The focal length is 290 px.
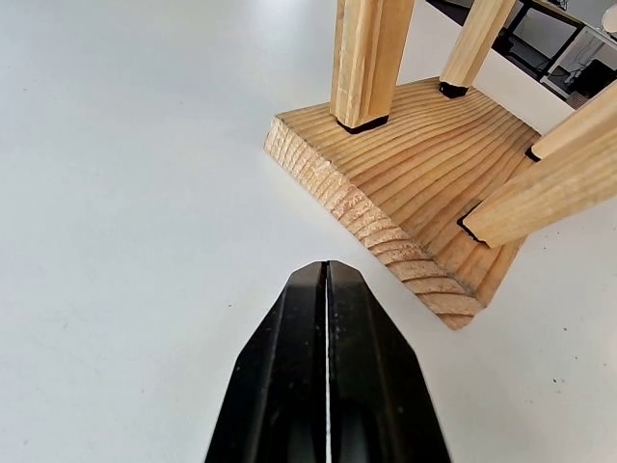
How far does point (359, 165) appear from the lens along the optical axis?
0.159 meters

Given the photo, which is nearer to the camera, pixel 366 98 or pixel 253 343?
pixel 253 343

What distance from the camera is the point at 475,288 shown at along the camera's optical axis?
132 millimetres

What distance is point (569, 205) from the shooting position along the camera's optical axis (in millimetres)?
119

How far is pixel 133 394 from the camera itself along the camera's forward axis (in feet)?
0.287

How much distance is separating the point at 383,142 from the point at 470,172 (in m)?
0.064

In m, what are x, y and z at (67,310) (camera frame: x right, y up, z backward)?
(-0.082, -0.019, -0.095)

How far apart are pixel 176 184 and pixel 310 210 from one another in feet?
0.216

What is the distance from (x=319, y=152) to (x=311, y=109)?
4.2 cm

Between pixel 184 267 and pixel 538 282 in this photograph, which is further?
pixel 538 282

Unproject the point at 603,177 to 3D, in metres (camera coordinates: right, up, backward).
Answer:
(0.104, 0.026, -0.106)

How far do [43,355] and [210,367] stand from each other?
4.8 centimetres

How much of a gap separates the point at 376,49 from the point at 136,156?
0.131 meters

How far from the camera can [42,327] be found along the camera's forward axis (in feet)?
0.296

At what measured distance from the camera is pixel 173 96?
169 mm

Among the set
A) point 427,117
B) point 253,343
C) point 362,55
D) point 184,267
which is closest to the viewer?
point 253,343

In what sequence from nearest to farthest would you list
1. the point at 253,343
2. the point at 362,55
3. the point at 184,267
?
the point at 253,343 < the point at 184,267 < the point at 362,55

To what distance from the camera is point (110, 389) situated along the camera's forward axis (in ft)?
0.284

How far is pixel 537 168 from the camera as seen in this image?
126mm

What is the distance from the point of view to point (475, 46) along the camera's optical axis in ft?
0.776

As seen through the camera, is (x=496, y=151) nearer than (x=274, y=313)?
No

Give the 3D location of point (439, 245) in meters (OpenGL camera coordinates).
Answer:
(0.058, 0.002, -0.141)

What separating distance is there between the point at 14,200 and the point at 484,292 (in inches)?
7.63
